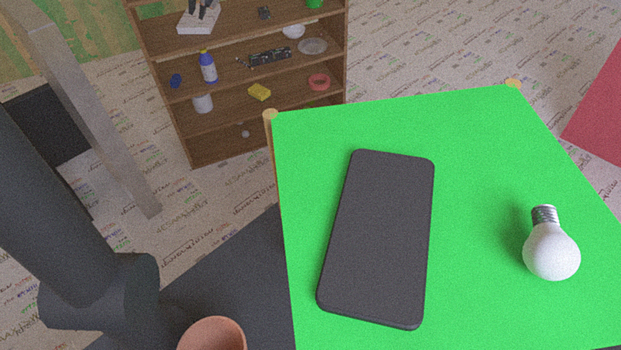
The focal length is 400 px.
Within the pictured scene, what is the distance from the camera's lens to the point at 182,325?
55.1cm

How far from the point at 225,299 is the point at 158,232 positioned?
1.279 metres

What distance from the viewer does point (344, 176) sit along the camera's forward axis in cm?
34.0

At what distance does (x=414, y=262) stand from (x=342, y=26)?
5.409 feet

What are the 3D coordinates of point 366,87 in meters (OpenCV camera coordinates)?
(0.332, -0.521, 2.350)

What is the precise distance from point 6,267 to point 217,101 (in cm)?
115.9

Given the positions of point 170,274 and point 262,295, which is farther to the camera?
point 170,274

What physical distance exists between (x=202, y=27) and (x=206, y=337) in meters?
1.355

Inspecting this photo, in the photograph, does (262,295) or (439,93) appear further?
(262,295)

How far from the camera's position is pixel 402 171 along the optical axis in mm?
330

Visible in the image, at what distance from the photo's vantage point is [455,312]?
26.2 cm

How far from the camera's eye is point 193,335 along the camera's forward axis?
1.599ft

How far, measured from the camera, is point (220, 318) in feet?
1.593

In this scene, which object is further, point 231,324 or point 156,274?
point 231,324

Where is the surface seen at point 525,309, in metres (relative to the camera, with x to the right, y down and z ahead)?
(0.142, 0.088, 0.261)

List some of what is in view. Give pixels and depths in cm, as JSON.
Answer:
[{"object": "phone", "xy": [380, 241], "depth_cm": 28.9}, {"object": "bulb", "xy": [549, 246], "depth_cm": 25.4}]

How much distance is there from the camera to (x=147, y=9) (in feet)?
8.390

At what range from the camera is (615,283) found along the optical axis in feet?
0.883
